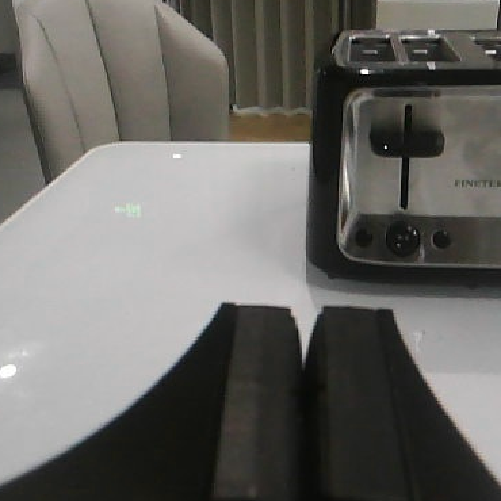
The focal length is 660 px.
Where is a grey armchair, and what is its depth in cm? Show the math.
Position in the image: (114, 69)
Opposite edges: (24, 91), (217, 46)
Size in the image = √((217 − 24)² + (91 − 46)²) = 198 px
Physical size ≈ 46.7 cm
Depth = focal length × physical size ÷ size in the image = 660 × 46.7 ÷ 198 = 155.7 cm
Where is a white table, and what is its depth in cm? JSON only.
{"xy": [130, 275], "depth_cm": 56.4}
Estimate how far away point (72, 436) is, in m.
0.38
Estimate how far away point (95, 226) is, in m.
0.66
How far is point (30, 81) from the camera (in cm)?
134.6
